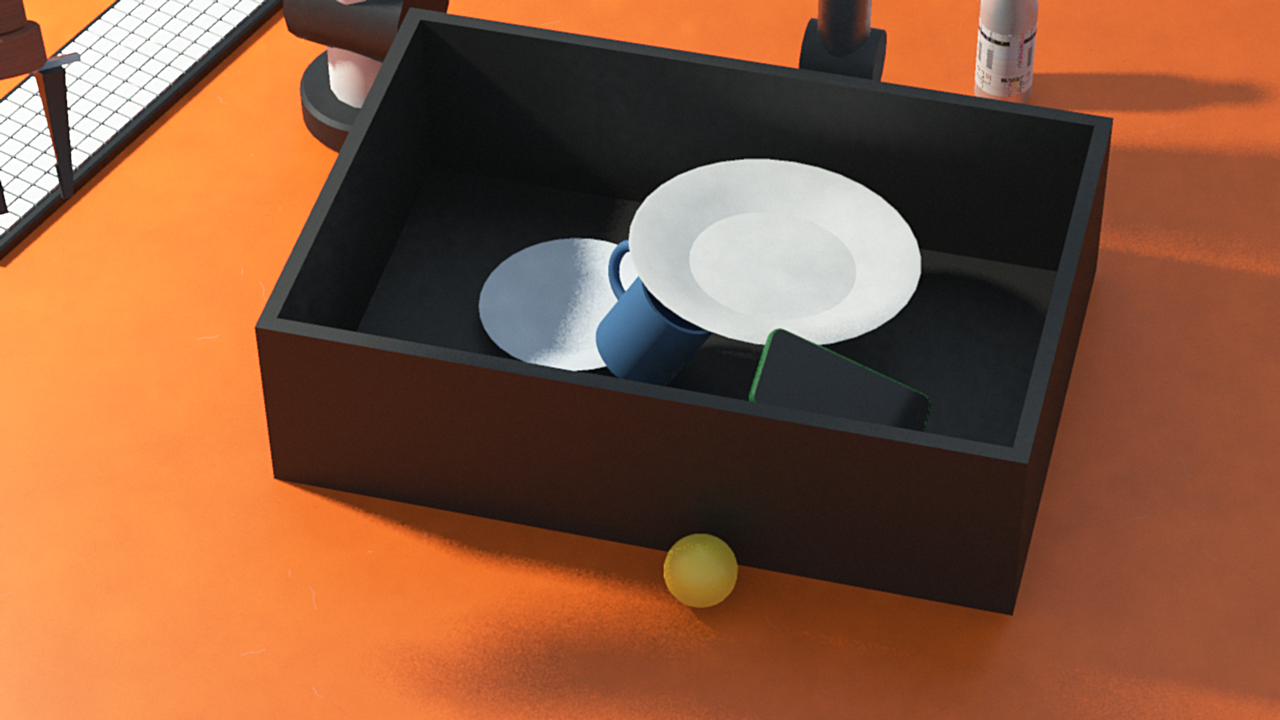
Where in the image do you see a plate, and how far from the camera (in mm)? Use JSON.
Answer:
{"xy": [552, 302], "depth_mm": 2877}

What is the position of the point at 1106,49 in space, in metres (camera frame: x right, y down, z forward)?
(0.424, -0.282, 3.115)

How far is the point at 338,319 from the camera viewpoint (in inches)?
110.30

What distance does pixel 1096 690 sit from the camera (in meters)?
2.580

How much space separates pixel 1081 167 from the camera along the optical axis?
9.238 feet

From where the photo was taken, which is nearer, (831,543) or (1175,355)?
(831,543)

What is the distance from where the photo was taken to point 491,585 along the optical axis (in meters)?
2.662

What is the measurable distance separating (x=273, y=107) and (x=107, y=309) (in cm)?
28.6

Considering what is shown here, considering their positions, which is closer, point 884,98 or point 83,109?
point 884,98

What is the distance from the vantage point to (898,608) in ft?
8.663

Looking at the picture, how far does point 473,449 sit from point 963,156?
19.59 inches

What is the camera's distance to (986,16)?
2997 millimetres

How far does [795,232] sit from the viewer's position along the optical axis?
2.808 m

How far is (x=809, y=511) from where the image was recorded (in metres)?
2.611

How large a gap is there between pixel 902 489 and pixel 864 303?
0.222 metres

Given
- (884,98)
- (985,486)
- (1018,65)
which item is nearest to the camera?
(985,486)

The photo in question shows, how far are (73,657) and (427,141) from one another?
0.607 m

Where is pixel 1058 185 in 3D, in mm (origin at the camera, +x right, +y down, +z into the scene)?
(347, -145, 2836)
